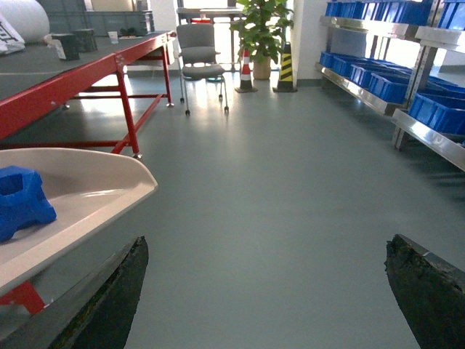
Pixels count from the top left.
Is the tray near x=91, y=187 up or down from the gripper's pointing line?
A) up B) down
B)
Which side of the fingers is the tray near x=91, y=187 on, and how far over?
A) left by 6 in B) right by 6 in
A)
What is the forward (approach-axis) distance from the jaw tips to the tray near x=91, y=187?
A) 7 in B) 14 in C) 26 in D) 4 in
A)
